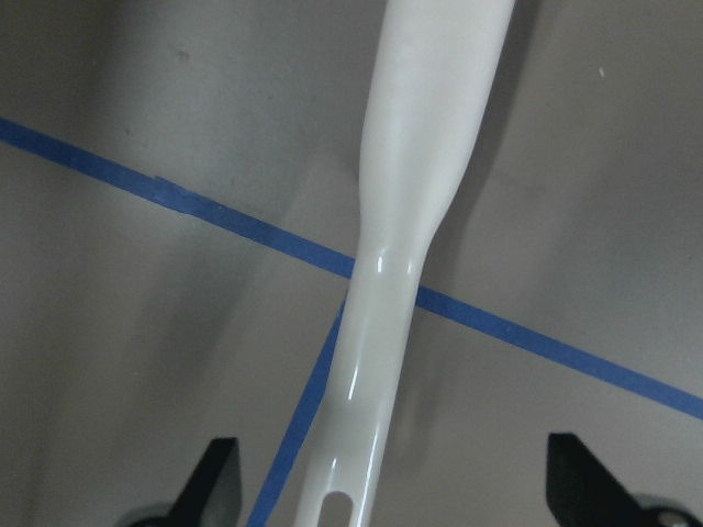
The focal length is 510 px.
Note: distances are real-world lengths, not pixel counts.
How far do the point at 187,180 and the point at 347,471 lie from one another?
0.137m

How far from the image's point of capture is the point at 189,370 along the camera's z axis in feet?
0.797

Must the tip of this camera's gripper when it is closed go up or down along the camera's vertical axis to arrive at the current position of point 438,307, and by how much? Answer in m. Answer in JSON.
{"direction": "up", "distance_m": 0.037}

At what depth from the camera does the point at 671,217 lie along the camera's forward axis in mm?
225

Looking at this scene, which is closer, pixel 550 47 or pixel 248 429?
pixel 550 47

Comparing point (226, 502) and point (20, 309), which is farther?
point (20, 309)

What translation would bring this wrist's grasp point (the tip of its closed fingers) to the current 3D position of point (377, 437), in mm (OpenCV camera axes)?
(-3, 7, 29)

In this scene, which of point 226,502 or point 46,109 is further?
point 46,109

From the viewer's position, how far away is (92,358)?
24.2cm

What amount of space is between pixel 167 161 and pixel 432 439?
0.179 metres

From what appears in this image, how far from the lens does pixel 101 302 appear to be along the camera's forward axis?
235 millimetres

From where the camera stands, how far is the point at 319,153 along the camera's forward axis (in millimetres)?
218

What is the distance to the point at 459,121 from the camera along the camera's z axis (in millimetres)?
163

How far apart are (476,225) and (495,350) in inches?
2.40

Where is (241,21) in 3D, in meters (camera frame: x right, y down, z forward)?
(-0.046, -0.098, 0.207)

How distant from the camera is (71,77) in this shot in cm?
21.2

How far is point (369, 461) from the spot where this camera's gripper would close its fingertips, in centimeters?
3.4

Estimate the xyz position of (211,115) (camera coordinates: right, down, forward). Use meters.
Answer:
(-0.060, -0.062, 0.215)

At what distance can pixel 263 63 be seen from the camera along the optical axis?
0.210 m

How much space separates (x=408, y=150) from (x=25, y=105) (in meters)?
0.167

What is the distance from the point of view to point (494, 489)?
259mm

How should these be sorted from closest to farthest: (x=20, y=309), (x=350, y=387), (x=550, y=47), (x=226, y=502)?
(x=226, y=502)
(x=350, y=387)
(x=550, y=47)
(x=20, y=309)

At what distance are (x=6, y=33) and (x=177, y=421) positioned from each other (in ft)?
0.609

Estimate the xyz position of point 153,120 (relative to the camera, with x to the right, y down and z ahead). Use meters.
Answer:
(-0.085, -0.061, 0.216)

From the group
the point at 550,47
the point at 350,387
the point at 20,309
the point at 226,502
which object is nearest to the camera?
the point at 226,502

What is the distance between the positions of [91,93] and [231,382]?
0.464 ft

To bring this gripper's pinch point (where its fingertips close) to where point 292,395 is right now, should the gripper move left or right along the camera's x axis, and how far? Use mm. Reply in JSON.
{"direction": "left", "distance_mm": 41}
